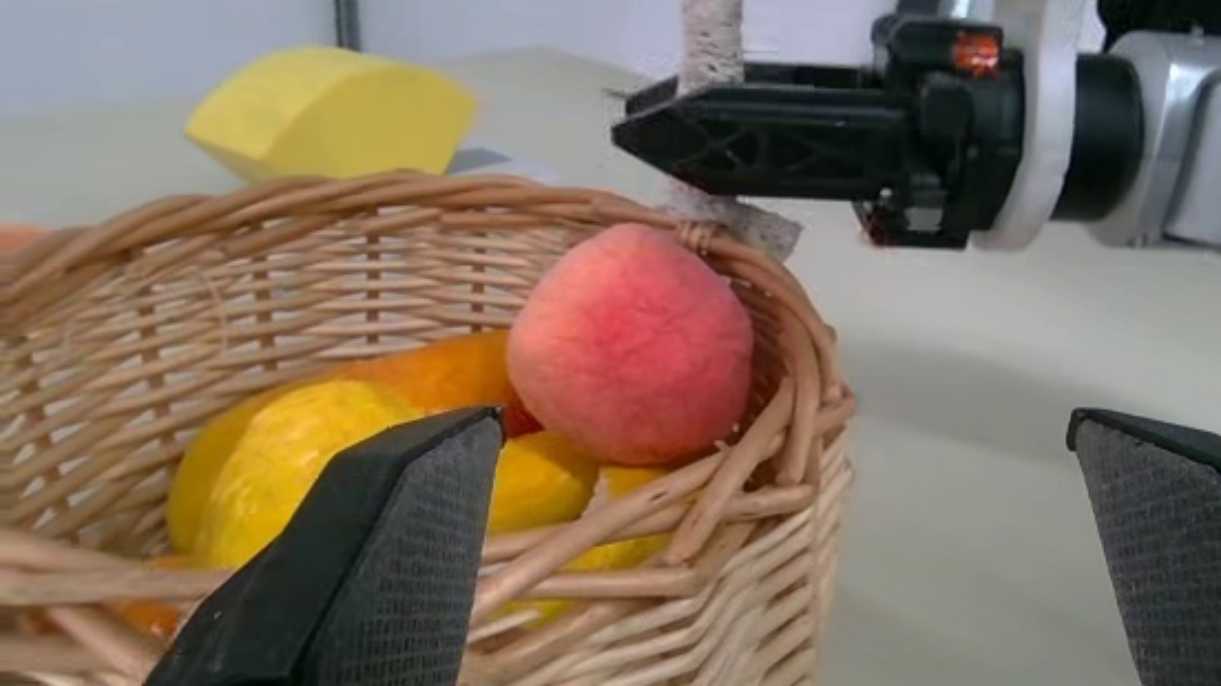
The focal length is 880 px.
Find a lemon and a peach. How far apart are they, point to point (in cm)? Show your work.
Lemon: at (288, 443), depth ≈ 19.0 cm
Peach: at (631, 337), depth ≈ 20.7 cm
Offset in the image plane ≈ 7.7 cm
Depth offset = 20.7 - 19.0 = 1.7 cm
Straight-line distance = sqrt(offset in the image plane^2 + depth offset^2) = sqrt(7.7^2 + 1.7^2) = 7.9 cm
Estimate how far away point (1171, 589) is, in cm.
8.4
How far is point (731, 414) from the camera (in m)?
0.219
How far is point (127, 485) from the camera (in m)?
0.227
